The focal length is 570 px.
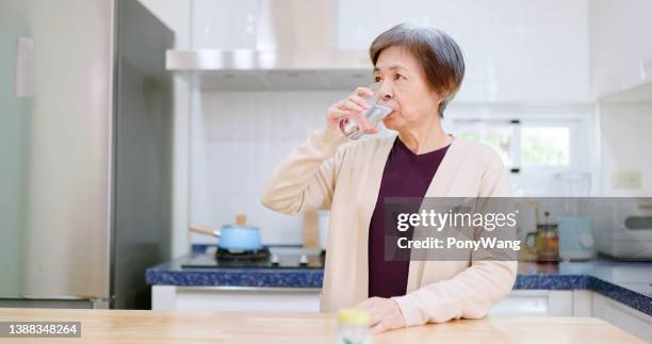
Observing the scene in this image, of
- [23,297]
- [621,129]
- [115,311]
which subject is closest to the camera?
[115,311]

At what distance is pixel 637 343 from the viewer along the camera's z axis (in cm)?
89

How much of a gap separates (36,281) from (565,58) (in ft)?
7.44

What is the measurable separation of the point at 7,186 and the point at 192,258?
0.71 meters

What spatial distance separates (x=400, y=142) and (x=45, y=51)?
138cm

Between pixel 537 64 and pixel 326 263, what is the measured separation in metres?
1.64

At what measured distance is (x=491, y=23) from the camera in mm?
2469

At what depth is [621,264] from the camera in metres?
2.17

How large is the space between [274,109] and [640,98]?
1.54 m

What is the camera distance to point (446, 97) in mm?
1307

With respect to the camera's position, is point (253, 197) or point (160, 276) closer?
point (160, 276)

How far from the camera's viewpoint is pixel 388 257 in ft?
4.05

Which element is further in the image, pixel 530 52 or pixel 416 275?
pixel 530 52

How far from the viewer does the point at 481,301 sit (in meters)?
1.06

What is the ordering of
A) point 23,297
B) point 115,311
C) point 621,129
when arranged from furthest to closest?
point 621,129 > point 23,297 > point 115,311

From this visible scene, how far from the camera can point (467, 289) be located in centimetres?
105

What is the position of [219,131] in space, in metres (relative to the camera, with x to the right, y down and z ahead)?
(-0.49, -0.19, 2.63)

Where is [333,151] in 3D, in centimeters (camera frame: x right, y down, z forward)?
(2, -4, 120)

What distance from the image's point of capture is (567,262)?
7.38ft

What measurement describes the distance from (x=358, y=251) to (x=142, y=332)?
50 centimetres

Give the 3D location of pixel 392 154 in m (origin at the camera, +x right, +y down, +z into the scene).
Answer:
(0.16, -0.04, 1.33)

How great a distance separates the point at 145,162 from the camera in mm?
2256
